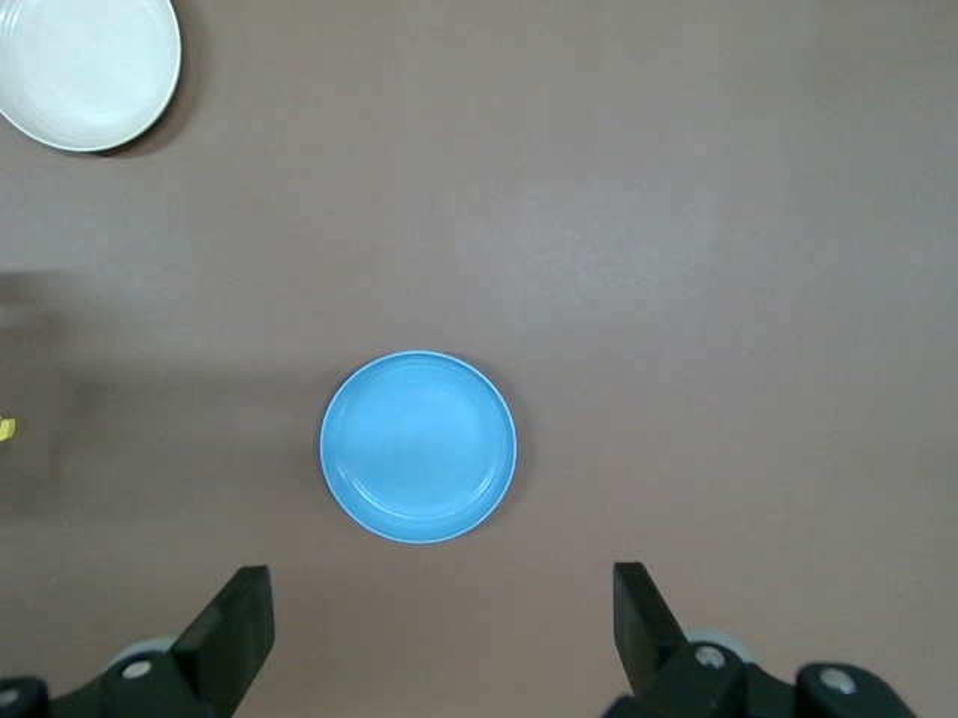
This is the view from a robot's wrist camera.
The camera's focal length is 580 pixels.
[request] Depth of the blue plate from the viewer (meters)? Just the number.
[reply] 0.599
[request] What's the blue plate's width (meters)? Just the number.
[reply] 0.198
